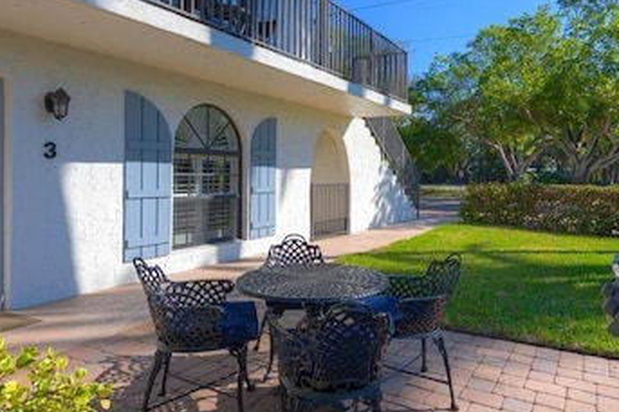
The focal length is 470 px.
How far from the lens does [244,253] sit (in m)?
8.10

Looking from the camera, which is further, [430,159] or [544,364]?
[430,159]

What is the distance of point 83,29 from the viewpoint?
4876 mm

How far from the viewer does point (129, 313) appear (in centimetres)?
515

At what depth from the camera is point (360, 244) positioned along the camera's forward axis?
370 inches

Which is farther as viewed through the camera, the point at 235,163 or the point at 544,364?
the point at 235,163

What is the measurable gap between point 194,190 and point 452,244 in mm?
5173

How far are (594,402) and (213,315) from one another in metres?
2.63

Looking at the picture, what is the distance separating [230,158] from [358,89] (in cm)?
250

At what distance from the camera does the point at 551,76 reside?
13.7 m

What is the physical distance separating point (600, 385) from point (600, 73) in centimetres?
1272

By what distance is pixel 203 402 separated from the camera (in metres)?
3.31

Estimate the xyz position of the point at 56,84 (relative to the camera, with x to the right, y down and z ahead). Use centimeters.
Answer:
(-267, -134, 543)

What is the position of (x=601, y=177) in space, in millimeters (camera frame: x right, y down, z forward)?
(14607, -1402, 21446)

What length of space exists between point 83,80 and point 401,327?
4626mm

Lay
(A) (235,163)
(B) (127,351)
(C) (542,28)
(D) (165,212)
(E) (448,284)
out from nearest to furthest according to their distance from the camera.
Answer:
(E) (448,284) → (B) (127,351) → (D) (165,212) → (A) (235,163) → (C) (542,28)

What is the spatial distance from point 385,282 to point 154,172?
4.14 meters

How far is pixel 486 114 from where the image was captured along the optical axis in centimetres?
1715

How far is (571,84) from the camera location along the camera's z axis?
43.0 ft

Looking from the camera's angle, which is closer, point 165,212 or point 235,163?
point 165,212

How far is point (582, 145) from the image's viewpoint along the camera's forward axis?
17.3m

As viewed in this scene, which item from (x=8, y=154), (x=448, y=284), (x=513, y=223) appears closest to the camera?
(x=448, y=284)

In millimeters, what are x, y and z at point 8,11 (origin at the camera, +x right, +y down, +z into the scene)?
(-2577, -1715, 4396)
